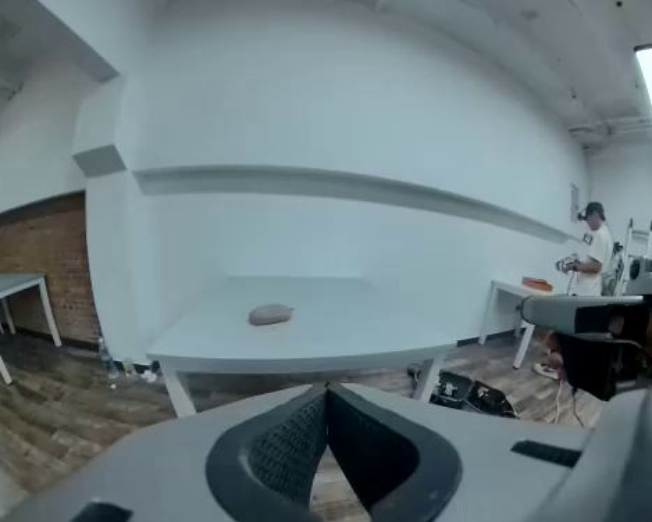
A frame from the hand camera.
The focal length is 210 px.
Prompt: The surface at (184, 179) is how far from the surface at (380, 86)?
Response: The distance of the surface at (380, 86) from the surface at (184, 179) is about 153cm.

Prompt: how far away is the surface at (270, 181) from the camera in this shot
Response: The photo places the surface at (270, 181) at a depth of 139cm.

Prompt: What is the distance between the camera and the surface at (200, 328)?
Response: The range from the camera to the surface at (200, 328) is 66cm.

